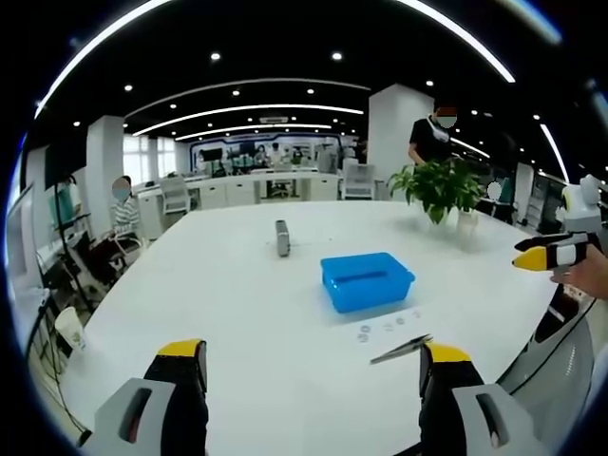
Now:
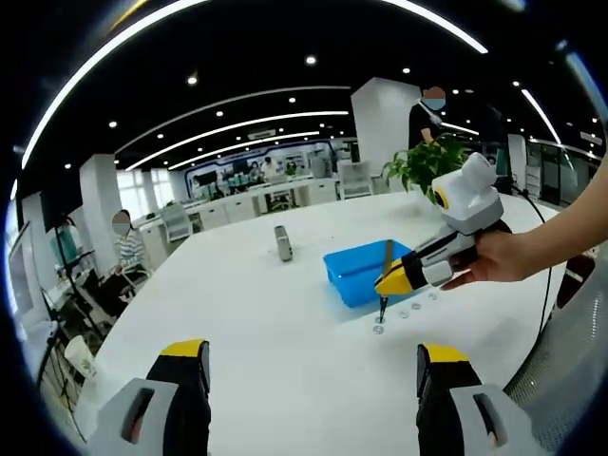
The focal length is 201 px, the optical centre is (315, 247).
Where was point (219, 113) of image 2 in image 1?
[236, 92]
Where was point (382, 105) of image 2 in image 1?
[398, 112]
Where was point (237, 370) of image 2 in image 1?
[229, 360]
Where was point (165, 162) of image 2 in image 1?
[173, 133]
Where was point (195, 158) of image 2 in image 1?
[203, 132]
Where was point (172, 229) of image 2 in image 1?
[170, 201]
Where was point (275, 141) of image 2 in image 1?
[286, 128]
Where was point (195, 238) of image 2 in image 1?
[193, 218]
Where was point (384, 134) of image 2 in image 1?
[395, 140]
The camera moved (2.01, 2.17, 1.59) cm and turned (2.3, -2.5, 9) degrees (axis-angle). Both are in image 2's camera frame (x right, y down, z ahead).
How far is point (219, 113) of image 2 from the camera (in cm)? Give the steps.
In image 1: (236, 92)
Lens distortion: too large to triangulate
Depth ≈ 292.4 cm
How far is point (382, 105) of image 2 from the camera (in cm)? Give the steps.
In image 1: (398, 112)
Lens distortion: too large to triangulate
Depth ≈ 249.0 cm
